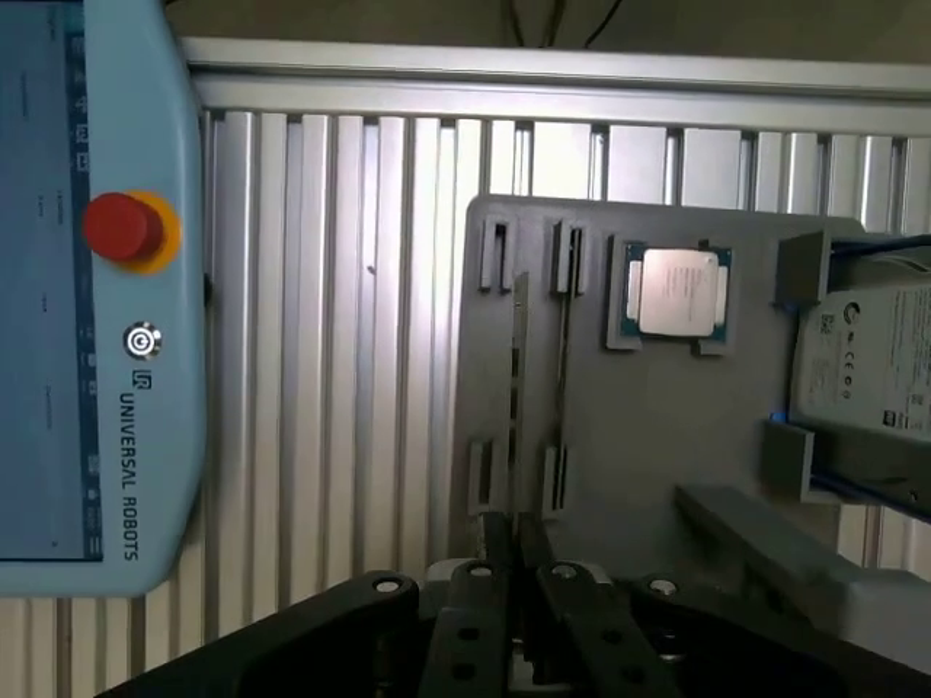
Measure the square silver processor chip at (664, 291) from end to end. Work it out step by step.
Physical size ≈ 4.8 cm
Endpoints: (628, 289), (724, 295)
Size in the image = sqrt((724 - 628)^2 + (295 - 289)^2) = 96 px
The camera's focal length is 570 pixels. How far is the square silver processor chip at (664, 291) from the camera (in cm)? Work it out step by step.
Depth = focal length * physical size / size in the image = 570 * 4.8 / 96 = 28.5 cm
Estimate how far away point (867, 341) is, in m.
0.236
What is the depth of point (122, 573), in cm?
26.6
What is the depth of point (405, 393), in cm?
30.6
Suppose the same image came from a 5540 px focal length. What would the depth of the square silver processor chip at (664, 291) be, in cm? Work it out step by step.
Depth = focal length * physical size / size in the image = 5540 * 4.8 / 96 = 277.0 cm
